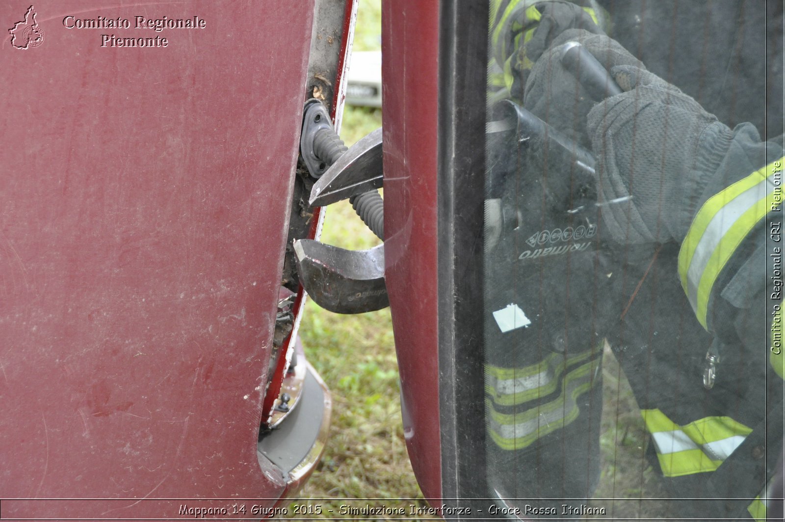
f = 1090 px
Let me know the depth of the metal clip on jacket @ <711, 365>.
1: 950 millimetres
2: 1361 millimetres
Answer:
1
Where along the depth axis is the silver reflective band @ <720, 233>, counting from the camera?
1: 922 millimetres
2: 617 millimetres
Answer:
1
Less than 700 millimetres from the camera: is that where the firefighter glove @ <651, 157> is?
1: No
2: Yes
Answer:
1
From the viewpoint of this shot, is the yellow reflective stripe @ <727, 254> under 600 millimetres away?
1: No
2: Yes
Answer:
1
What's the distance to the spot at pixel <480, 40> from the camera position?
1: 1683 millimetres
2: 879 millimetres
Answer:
2
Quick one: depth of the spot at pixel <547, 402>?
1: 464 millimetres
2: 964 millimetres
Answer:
2
